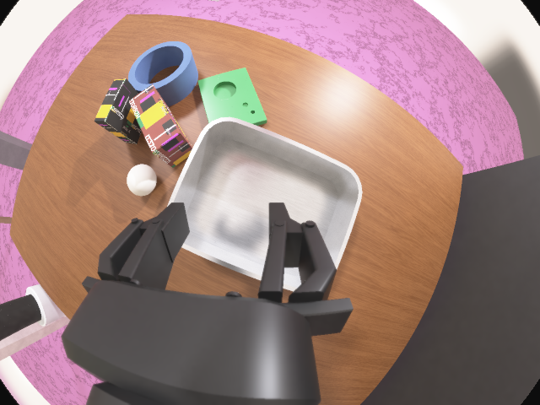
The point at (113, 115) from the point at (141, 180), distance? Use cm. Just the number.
9
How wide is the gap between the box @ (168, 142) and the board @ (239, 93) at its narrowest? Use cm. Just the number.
3
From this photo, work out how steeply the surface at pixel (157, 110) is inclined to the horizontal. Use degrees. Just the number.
0
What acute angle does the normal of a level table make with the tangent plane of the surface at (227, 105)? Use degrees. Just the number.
90
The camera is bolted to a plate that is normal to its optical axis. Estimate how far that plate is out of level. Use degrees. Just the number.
7
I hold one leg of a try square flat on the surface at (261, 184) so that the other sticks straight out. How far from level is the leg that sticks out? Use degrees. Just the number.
90
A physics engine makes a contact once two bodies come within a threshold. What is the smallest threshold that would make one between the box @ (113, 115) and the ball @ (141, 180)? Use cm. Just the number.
4
